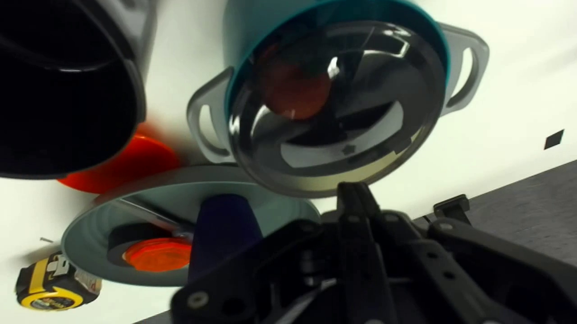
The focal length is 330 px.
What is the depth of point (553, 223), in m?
0.777
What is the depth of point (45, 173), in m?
0.162
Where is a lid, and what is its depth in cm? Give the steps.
Pixel: (337, 107)
Edge pixels: (231, 140), (445, 76)
Size in pixels = sqrt((445 - 231)^2 + (140 - 76)^2) = 223 px
Real size ≈ 10.5 cm
Depth = focal length * real size / size in pixels = 330 * 10.5 / 223 = 15.5 cm
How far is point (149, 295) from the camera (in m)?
0.512
